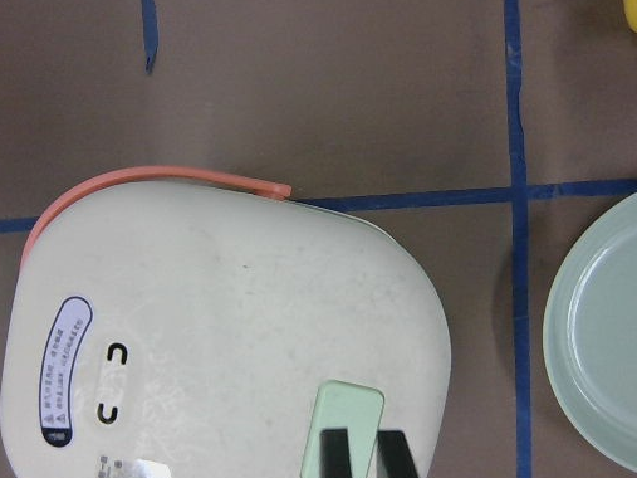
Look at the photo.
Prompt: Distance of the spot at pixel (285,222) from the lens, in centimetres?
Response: Looks like 23.0 centimetres.

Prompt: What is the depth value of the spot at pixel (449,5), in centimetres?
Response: Maybe 38.3 centimetres.

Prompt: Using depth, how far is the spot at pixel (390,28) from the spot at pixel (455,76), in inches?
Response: It comes to 2.1 inches.

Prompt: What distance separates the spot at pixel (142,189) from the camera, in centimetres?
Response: 24.0 centimetres.

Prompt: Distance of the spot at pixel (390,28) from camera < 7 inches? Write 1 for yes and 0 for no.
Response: 0

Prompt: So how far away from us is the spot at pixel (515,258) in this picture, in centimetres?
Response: It's 39.0 centimetres away.

